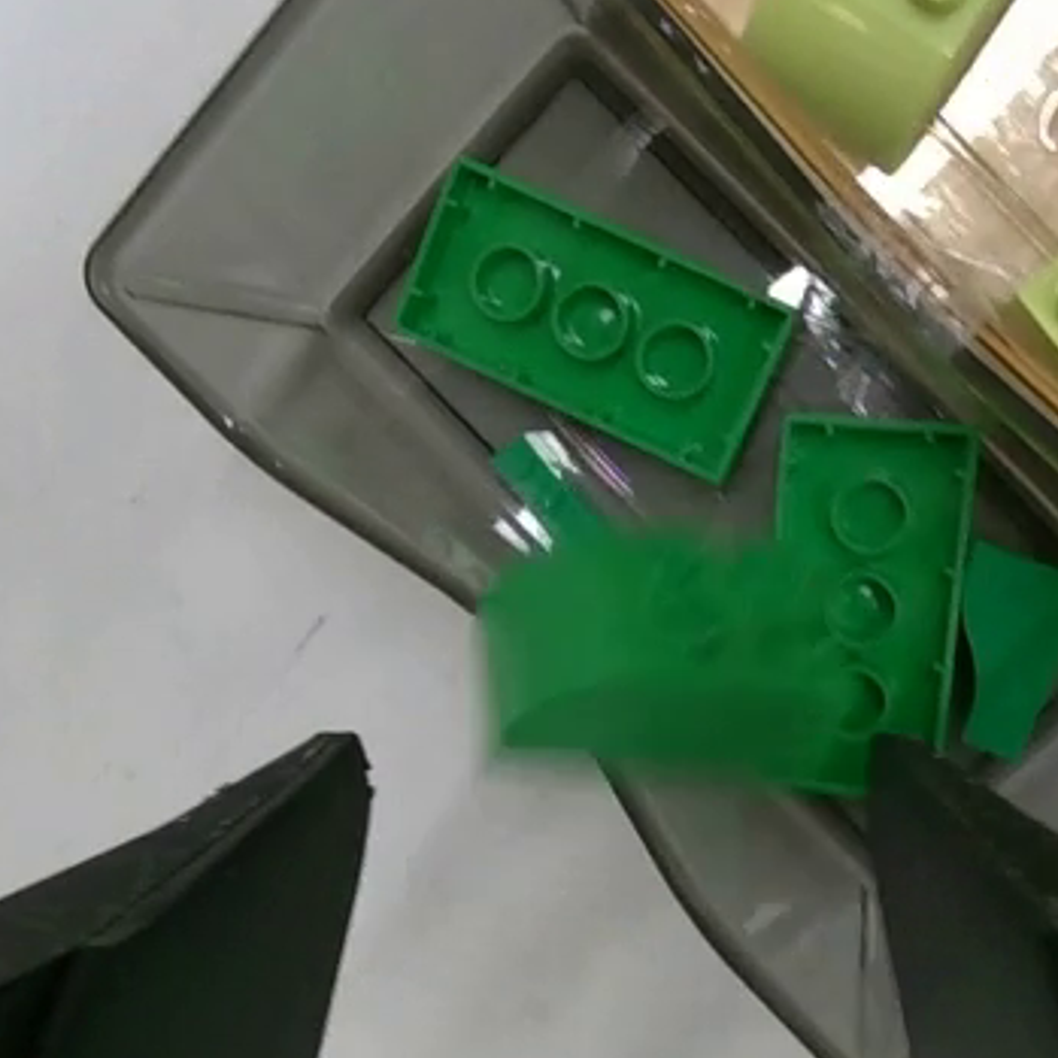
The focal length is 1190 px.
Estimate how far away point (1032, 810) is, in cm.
20.2
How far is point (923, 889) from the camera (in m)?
0.12
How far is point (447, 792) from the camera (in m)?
0.23
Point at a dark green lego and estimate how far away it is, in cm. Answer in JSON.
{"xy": [1020, 604], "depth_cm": 19.4}
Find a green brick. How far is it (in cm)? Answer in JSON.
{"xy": [541, 295], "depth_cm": 20.0}
